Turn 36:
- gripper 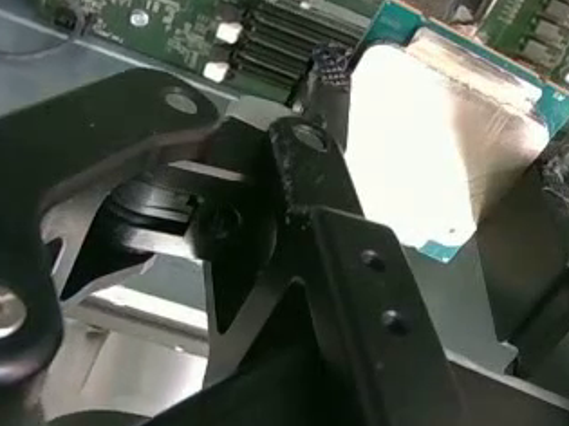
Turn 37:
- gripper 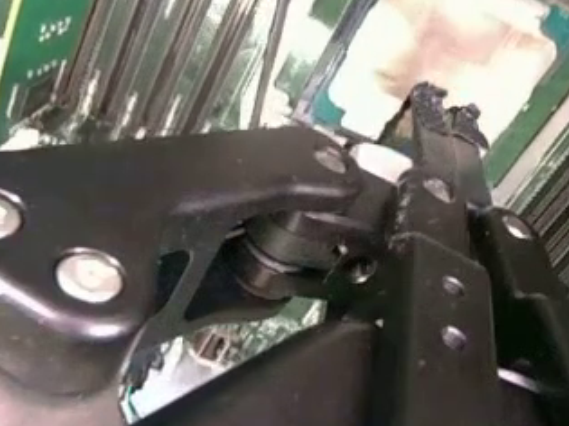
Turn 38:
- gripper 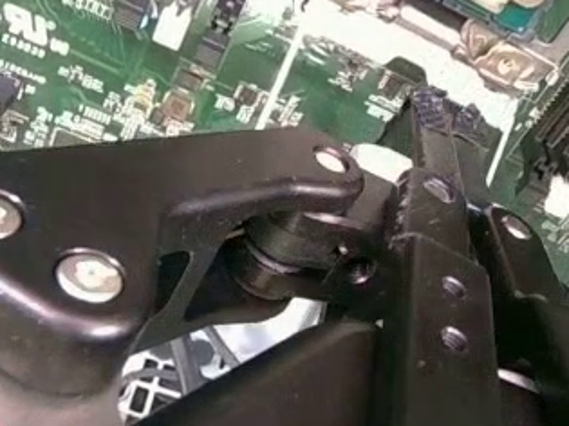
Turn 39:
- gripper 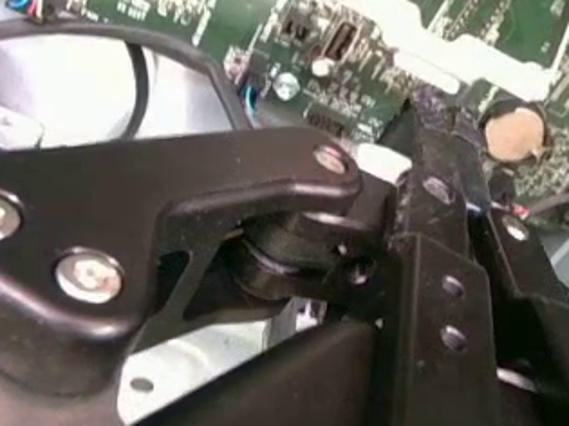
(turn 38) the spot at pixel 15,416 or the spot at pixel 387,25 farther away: The spot at pixel 387,25.
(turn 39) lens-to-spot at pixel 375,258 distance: 4.4 in.
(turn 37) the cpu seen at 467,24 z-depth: 6.1 in.
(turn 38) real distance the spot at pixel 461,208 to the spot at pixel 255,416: 2.6 in.
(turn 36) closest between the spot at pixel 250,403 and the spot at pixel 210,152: The spot at pixel 250,403.
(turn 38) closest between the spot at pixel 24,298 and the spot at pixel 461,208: The spot at pixel 24,298.
